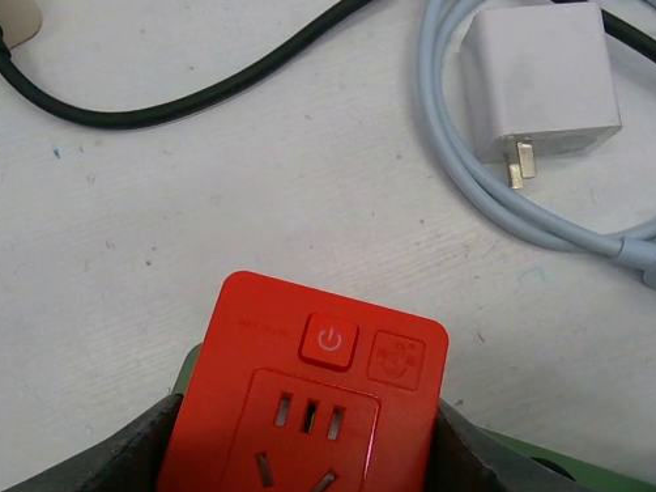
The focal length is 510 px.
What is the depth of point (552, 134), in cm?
20.6
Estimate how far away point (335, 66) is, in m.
0.230
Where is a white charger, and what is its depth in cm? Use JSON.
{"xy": [536, 62], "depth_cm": 20.6}
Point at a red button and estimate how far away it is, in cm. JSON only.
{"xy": [329, 339], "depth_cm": 12.2}
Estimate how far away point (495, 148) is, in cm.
21.3
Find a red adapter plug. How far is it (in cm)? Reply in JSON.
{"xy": [303, 432], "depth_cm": 11.9}
